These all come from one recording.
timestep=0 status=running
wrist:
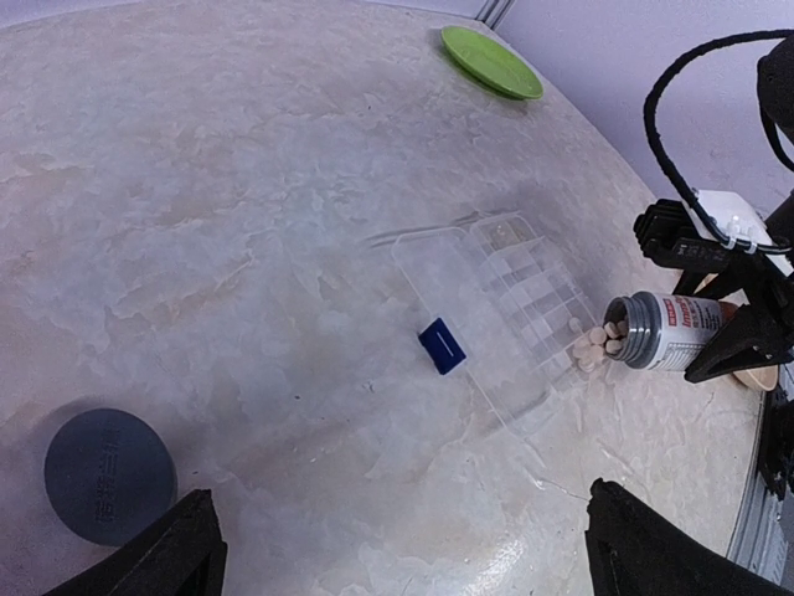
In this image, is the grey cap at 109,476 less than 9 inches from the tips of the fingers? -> yes
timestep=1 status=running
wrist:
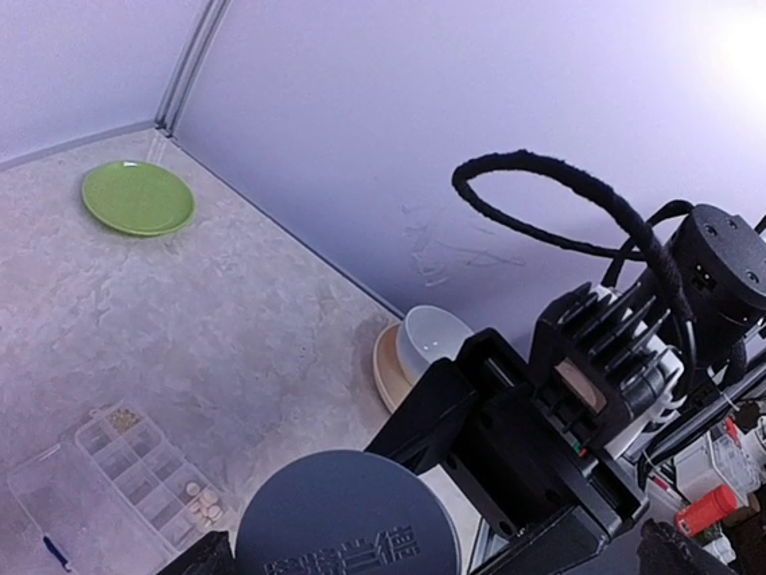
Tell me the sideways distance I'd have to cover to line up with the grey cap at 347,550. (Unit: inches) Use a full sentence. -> The left/right displacement of the grey cap at 347,550 relative to the tool tip is 0.7 inches to the left.
